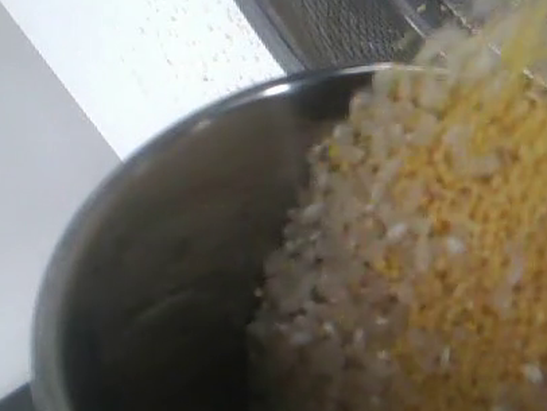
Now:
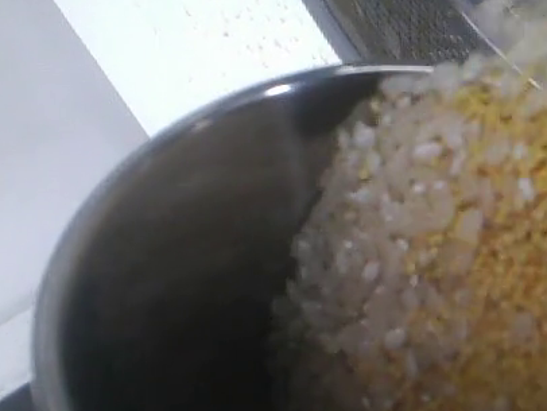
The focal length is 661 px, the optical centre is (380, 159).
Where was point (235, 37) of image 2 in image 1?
[213, 79]
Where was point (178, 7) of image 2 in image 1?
[158, 55]
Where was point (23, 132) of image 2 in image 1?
[27, 197]
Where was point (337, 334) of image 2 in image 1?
moved
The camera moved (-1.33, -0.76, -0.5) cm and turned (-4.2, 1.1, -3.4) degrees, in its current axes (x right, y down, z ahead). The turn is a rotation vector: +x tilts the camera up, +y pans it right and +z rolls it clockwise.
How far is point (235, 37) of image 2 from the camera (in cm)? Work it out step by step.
In image 1: (213, 79)
Lens distortion: small
With the camera's turn undone = (213, 79) rotated by (4.2, -1.1, 3.4) degrees = (204, 18)
Disparity in x = 204 − 235 = -31 px
Pixels from centre = 204 − 380 = -176 px
Depth = (focal length × move right − pixels from centre × move ahead) ÷ disparity = (661 × (-1.33) − (-176) × (-0.5)) ÷ (-31) = (-879.13 − 88) ÷ (-31) = -967.13 ÷ (-31) = 31.2 cm
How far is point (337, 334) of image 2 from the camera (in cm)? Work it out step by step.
In image 1: it moved, so can't triangulate
Depth by eye ≈ 9.3 cm
